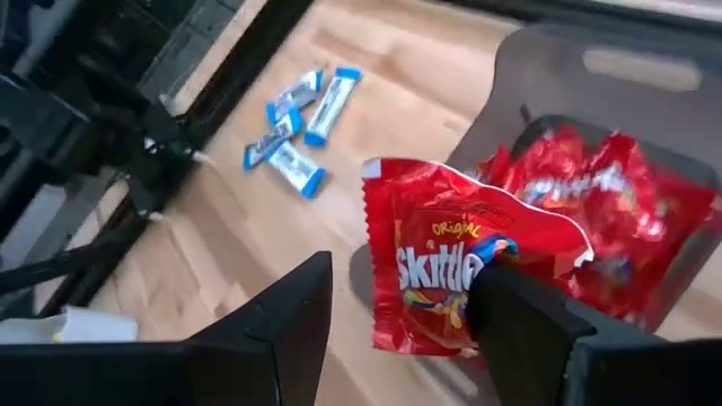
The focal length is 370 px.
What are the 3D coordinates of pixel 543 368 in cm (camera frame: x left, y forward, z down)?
(-3.2, 6.6, 3.0)

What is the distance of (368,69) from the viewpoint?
1.303 feet

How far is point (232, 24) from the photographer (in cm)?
60.5

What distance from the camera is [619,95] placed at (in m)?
0.220

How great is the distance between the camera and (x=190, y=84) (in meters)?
0.613

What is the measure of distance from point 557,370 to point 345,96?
369 mm

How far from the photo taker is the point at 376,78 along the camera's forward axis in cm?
38.6

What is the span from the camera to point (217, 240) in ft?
1.423

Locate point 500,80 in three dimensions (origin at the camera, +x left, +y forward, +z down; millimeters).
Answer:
(-87, 239, -80)

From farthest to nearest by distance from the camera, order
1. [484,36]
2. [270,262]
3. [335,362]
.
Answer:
[270,262]
[484,36]
[335,362]

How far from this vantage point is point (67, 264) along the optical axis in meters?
0.497

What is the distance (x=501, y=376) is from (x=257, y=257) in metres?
0.338

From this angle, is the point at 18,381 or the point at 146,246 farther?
the point at 146,246

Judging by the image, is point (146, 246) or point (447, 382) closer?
point (447, 382)

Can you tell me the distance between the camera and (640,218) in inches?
6.93

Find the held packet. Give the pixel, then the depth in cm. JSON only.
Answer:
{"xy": [463, 265], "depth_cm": 10.5}

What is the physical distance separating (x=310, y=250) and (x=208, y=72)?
1.339 ft

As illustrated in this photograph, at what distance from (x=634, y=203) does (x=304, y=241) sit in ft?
0.883
